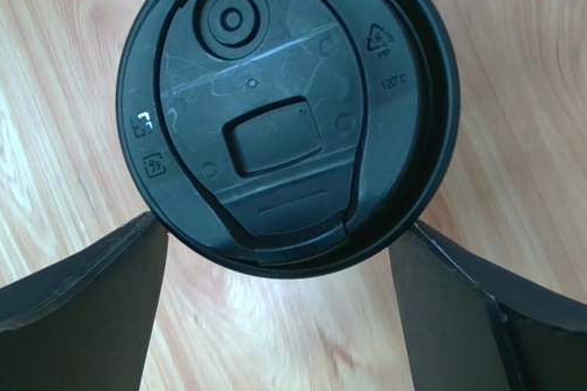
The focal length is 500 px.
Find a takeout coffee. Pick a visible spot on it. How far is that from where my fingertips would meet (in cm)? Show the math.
Where the fingertips would meet: at (274, 226), depth ≈ 14.9 cm
Takeout coffee: at (287, 96), depth ≈ 11.4 cm
Ahead = object depth - fingertip depth = 11.4 - 14.9 = -3.5 cm
Right of the fingertips ≈ 0.3 cm
Down from the fingertips ≈ -3.4 cm
Distance = √(ahead² + right² + down²) = √((-3.5)² + 0.3² + (-3.4)²) = 4.9 cm
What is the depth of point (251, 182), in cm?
11.7
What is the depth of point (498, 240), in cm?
20.6
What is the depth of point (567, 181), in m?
0.20
